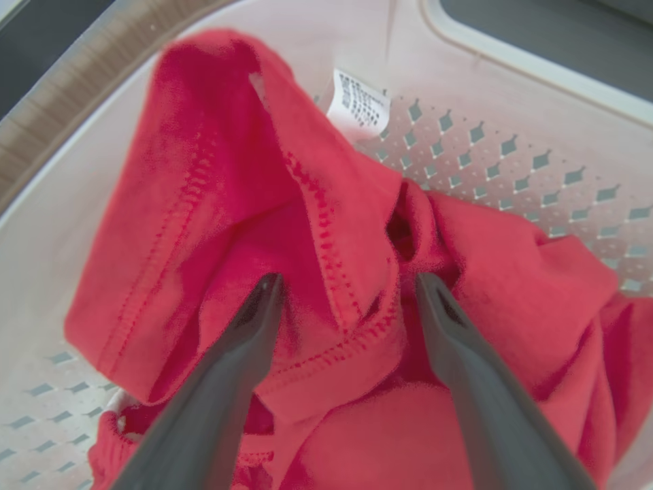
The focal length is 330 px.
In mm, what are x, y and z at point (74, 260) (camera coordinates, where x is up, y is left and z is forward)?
(-5, 84, 116)

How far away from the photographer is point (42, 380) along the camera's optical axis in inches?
4.97

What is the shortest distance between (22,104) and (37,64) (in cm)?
3.8

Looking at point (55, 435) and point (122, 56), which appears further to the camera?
point (122, 56)

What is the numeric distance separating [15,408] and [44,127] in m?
0.266

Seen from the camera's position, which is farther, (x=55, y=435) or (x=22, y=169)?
(x=22, y=169)

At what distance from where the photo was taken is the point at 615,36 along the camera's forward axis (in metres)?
0.200

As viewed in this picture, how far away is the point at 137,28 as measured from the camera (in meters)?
0.315

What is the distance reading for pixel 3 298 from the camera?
0.342 feet

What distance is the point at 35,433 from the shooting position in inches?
5.16

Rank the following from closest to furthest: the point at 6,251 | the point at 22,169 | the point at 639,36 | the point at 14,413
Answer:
the point at 6,251
the point at 14,413
the point at 639,36
the point at 22,169

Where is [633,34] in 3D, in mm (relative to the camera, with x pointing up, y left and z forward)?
(142, -206, 191)

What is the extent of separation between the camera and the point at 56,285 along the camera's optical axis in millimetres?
116

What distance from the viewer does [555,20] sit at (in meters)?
0.217

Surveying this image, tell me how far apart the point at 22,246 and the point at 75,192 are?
0.021m

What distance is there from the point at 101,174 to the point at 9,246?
3.2 cm

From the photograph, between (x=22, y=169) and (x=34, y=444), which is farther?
(x=22, y=169)

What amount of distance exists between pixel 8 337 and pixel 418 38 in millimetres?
157

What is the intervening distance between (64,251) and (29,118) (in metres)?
0.278

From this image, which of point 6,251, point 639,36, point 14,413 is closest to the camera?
point 6,251

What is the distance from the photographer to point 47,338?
4.78 inches

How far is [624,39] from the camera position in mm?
198

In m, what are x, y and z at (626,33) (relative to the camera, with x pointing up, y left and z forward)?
(0.144, -0.202, 0.193)
